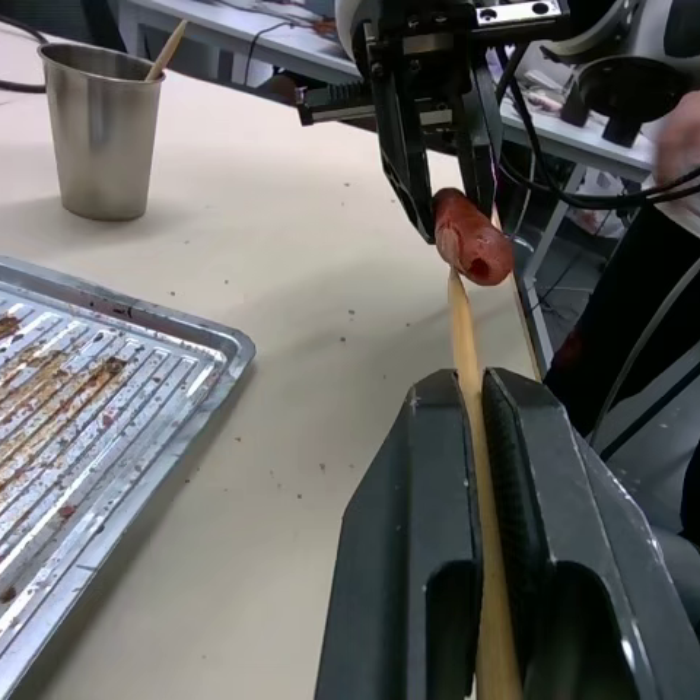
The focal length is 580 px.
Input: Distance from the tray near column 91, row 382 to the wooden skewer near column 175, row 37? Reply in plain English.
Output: In the real scene, the wooden skewer near column 175, row 37 and the tray near column 91, row 382 are separated by 22.9cm, point to point.
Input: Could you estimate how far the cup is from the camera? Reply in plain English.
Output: Measured from the camera, the cup is 31.1cm away.
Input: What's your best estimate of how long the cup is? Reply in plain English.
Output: The actual length of the cup is close to 9.8cm.
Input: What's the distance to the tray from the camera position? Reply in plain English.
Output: In camera coordinates, the tray has a depth of 22.9cm.
